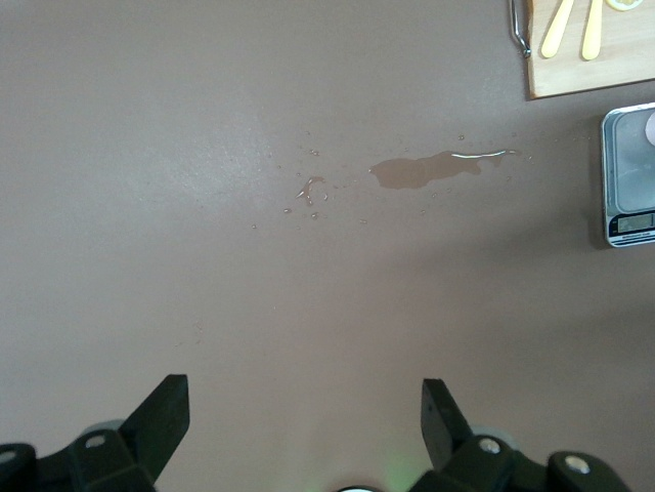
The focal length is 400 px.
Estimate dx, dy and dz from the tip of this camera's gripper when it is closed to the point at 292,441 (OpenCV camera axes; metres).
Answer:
(-0.057, 0.268, 0.521)

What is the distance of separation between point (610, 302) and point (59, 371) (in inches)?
36.13

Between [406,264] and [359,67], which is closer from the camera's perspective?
[359,67]

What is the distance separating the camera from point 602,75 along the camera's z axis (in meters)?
0.560

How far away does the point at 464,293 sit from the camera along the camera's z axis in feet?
2.086

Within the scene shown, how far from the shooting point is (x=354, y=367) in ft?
2.163

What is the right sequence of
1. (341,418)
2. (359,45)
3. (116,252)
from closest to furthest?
1. (359,45)
2. (116,252)
3. (341,418)

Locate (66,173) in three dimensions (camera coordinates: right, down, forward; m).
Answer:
(-0.405, -0.117, 0.601)

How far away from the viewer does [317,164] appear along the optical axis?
1.965 ft

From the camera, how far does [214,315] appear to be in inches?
25.32

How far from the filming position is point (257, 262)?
0.627 metres

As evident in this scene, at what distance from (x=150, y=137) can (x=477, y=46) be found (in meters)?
0.497

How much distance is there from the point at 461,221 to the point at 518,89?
208 mm

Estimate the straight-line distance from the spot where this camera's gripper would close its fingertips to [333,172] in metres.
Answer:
0.472

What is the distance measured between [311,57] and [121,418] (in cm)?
66.7

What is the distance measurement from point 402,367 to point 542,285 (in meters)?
0.262

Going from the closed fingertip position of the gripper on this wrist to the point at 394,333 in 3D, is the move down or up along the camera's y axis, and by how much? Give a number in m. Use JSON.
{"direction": "down", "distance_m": 0.074}

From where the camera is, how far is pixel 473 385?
26.18 inches

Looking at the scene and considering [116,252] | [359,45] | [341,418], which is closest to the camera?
[359,45]

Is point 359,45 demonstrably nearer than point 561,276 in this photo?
Yes

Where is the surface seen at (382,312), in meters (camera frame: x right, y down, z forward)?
(0.083, 0.099, 0.641)

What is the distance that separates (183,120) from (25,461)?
22.26 inches

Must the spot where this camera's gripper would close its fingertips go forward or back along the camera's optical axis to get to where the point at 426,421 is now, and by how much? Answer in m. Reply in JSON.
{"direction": "back", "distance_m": 0.019}

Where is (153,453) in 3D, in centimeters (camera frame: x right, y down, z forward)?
(-5.6, 6.4, 12.4)

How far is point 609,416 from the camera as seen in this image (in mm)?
675

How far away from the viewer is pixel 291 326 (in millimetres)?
646

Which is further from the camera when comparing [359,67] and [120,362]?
[120,362]
